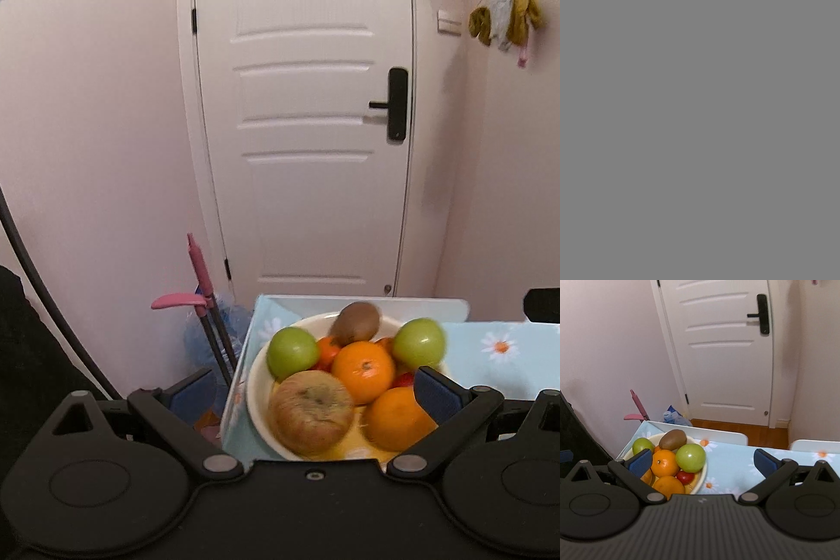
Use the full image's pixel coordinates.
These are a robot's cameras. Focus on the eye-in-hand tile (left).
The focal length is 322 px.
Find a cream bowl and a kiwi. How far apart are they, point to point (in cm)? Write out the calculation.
Cream bowl: pixel (255, 387), depth: about 29.9 cm
Kiwi: pixel (356, 325), depth: about 31.6 cm
Gap across the image: about 11.5 cm
Depth gap = 31.6 - 29.9 = 1.7 cm
Total distance = sqrt(gap across the image^2 + depth gap^2) = sqrt(11.5^2 + 1.7^2) = 11.6 cm
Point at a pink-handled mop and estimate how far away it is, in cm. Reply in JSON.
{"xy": [202, 271], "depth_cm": 49.4}
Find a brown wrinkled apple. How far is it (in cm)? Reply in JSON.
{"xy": [312, 408], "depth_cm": 24.0}
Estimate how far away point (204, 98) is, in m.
0.963
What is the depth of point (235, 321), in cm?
93.0
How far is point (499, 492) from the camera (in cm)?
4.6
